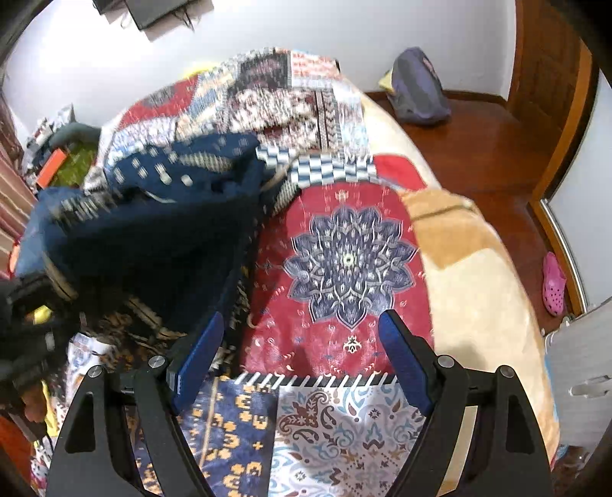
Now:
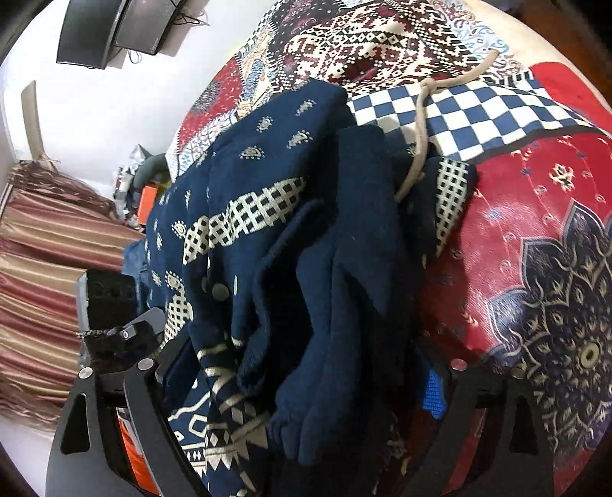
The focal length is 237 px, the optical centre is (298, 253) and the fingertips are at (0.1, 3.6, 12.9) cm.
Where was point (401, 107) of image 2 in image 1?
[281, 157]
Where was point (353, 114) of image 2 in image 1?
[257, 152]
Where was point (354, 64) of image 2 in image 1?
[271, 127]
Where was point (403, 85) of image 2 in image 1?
[288, 147]
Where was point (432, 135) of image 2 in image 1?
[289, 173]
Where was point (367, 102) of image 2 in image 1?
[265, 150]
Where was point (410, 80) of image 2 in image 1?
[295, 145]
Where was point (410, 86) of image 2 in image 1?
[291, 149]
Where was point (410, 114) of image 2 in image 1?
[284, 161]
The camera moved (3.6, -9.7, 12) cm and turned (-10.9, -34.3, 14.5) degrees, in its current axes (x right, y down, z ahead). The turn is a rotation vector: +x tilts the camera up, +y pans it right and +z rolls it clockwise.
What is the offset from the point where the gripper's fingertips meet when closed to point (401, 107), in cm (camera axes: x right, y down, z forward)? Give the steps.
Match in image 1: (281, 157)
Lens distortion: too large to triangulate
Depth ≈ 12.5 cm
Right of the camera ≈ 6.9 cm
Down from the camera ≈ -9.8 cm
From the fingertips = (right, down, depth) - fingertips = (6.9, -9.8, 12.5) - (0.1, 3.6, 12.9) = (6.8, -13.4, -0.4) cm
Is that point where the fingertips would close? no
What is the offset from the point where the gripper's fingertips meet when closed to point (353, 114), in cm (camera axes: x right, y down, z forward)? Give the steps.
Match in image 1: (257, 152)
Lens distortion: too large to triangulate
Depth ≈ 15.0 cm
Right of the camera ≈ 4.1 cm
Down from the camera ≈ -10.3 cm
From the fingertips = (right, down, depth) - fingertips = (4.1, -10.3, 15.0) - (0.1, 3.6, 12.9) = (4.0, -13.9, 2.1) cm
Is that point where the fingertips would close? no
